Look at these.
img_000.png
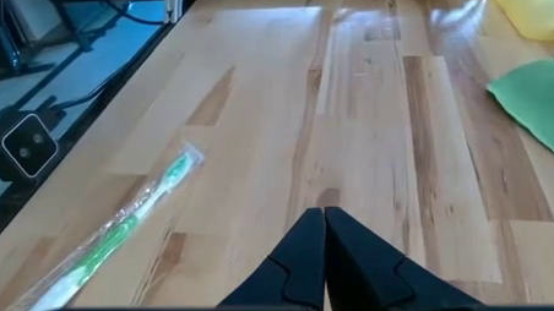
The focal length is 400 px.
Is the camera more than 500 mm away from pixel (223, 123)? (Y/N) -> N.
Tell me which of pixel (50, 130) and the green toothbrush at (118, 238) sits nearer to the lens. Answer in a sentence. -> That would be the green toothbrush at (118, 238).
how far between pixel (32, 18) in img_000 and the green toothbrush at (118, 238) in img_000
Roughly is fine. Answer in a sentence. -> I'd say 2921 mm.
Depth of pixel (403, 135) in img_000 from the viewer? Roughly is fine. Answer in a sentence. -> It's 340 mm away.
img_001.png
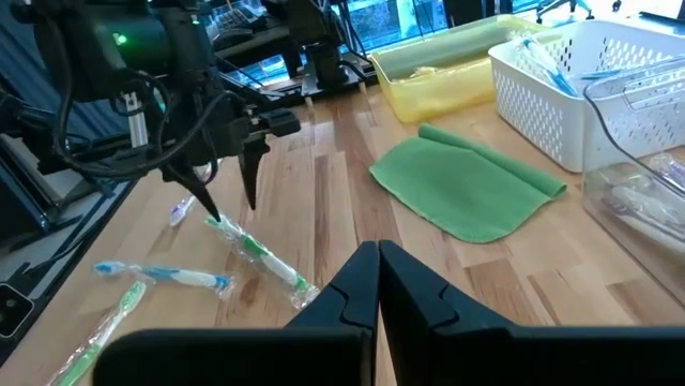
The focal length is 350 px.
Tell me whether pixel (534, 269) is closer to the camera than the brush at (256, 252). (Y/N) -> Y.
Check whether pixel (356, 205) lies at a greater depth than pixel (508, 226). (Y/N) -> Y.
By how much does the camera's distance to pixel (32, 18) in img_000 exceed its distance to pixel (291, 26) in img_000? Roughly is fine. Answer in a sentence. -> It's 2090 mm deeper.
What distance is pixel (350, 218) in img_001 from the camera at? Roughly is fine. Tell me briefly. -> Maybe 380 mm.
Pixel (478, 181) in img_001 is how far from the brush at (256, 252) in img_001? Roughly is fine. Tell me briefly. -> About 245 mm apart.
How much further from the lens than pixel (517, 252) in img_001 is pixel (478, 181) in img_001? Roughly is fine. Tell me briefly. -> 67 mm more distance.
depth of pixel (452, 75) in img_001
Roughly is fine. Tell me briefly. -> Close to 501 mm.
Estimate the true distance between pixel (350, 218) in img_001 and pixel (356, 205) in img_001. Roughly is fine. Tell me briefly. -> About 21 mm apart.
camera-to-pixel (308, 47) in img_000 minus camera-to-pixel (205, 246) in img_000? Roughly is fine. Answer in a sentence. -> Pixel (308, 47) in img_000 is 203 mm farther back.
